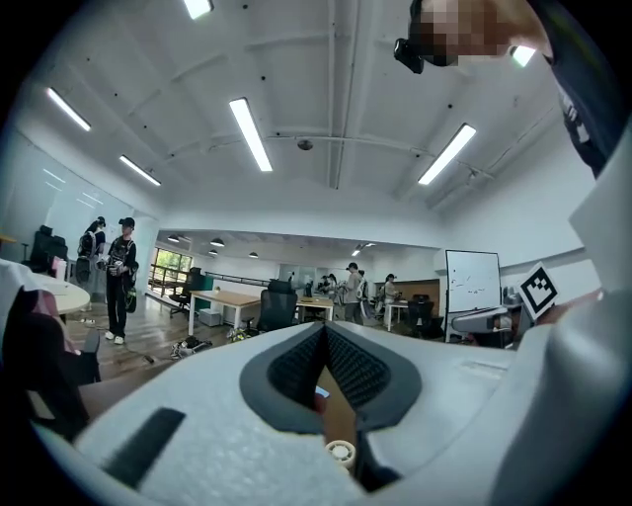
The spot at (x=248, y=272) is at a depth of 5.04 m.
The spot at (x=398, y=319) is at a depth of 4.11 m.
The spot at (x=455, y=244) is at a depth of 2.70 m.
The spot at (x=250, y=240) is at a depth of 5.14 m.
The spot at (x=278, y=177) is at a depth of 3.42 m.
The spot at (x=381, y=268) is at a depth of 5.34 m.
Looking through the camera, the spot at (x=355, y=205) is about 3.26 m away.
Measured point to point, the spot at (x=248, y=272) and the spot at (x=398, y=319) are 5.31 m apart.
